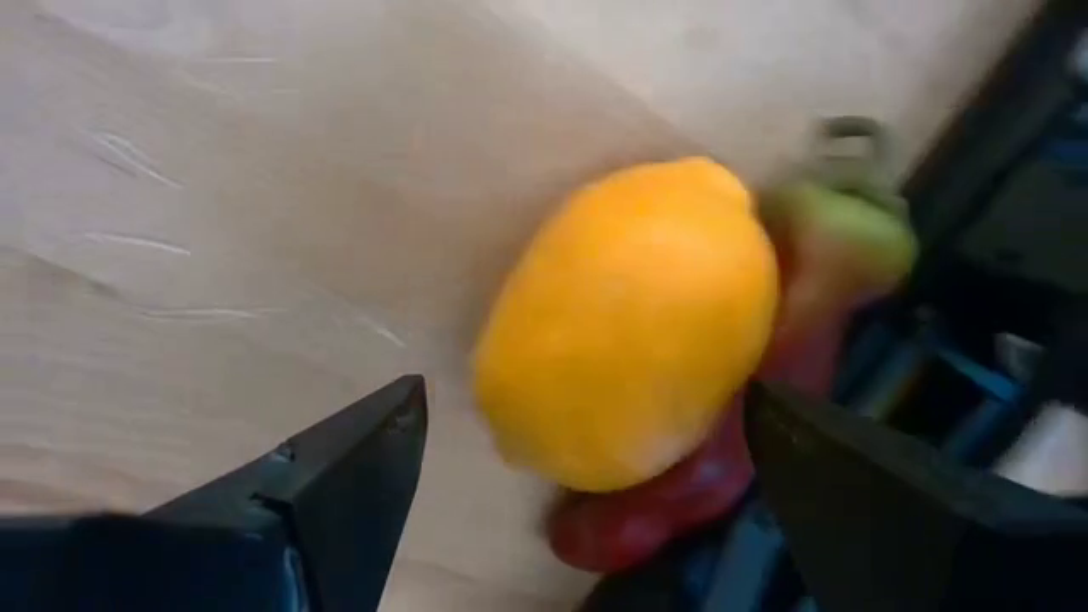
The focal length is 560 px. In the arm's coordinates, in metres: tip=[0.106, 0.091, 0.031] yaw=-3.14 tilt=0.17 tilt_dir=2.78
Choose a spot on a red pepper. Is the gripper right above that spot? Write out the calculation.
Red pepper: at (682, 493)
Where the gripper would land: (600, 402)
Offset right in the image ~ 0.021 m
Offset up in the image ~ -0.029 m
Image right, in the arm's axes = (cos(yaw), sin(yaw)) = (cos(-3.14), sin(-3.14)) = (-1.000, -0.002)
Image up, in the arm's axes = (-sin(yaw), cos(yaw)) = (0.002, -1.000)
Move = offset right * image right + offset up * image up = 0.021 * (-1.000, -0.002) + (-0.029) * (0.002, -1.000) = (-0.021, 0.029) m
Target = tip + move = (0.106, 0.091) + (-0.021, 0.029) = (0.085, 0.120) m
Distance to move = sqrt((-0.021)**2 + 0.029**2) = 0.036 m
Lined up (within 0.02 m)? 0.036 >= 0.02, so no
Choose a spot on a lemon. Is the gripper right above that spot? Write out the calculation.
Lemon: at (626, 320)
Where the gripper would land: (600, 402)
Offset right in the image ~ 0.002 m
Offset up in the image ~ 0.019 m
Image right, in the arm's axes = (cos(yaw), sin(yaw)) = (cos(-3.14), sin(-3.14)) = (-1.000, -0.002)
Image up, in the arm's axes = (-sin(yaw), cos(yaw)) = (0.002, -1.000)
Move = offset right * image right + offset up * image up = 0.002 * (-1.000, -0.002) + 0.019 * (0.002, -1.000) = (-0.002, -0.019) m
Target = tip + move = (0.106, 0.091) + (-0.002, -0.019) = (0.104, 0.072) m
Distance to move = sqrt((-0.002)**2 + (-0.019)**2) = 0.019 m
Lined up (within 0.02 m)? 0.019 < 0.02, so yes
